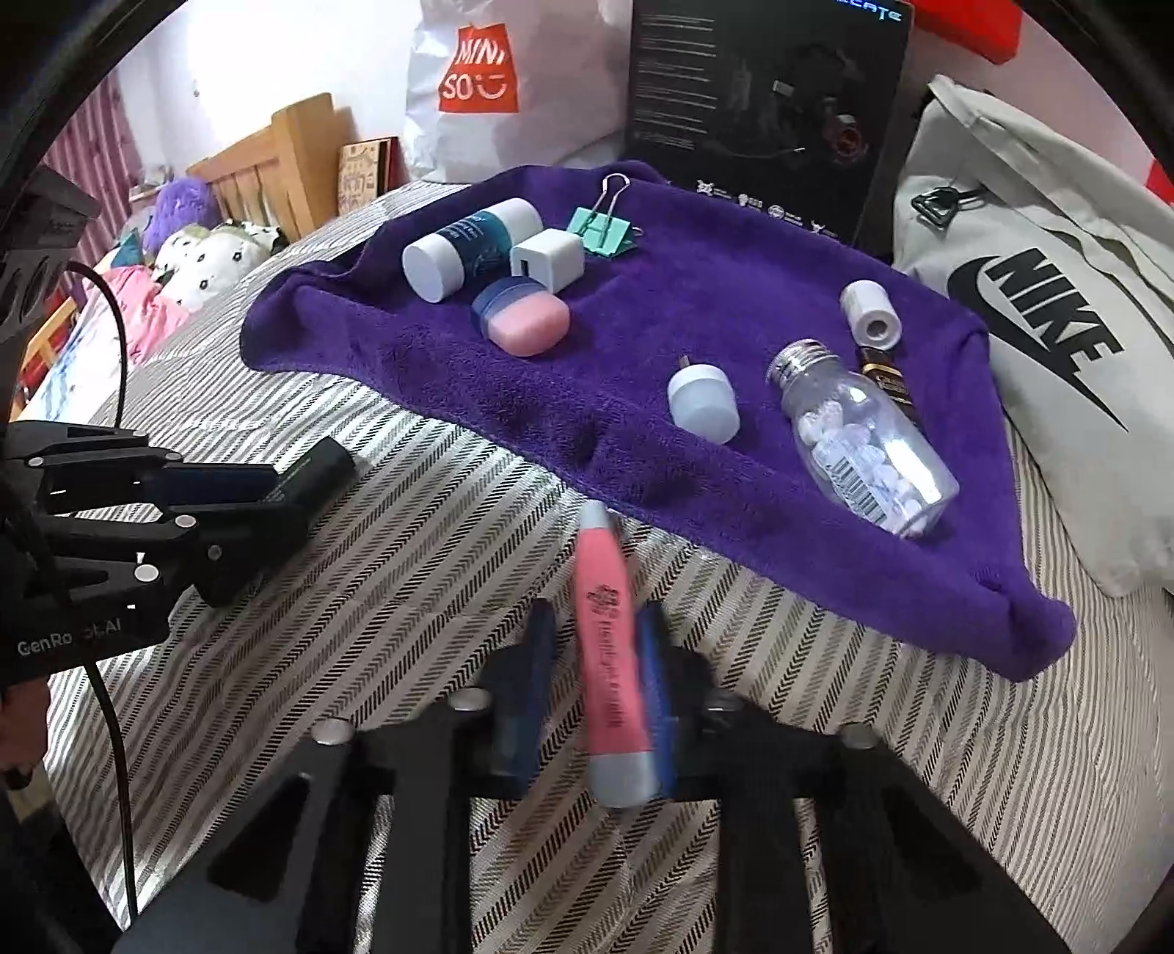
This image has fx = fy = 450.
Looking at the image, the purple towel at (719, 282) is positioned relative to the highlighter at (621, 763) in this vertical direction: up.
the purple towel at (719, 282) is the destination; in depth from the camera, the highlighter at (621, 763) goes farther
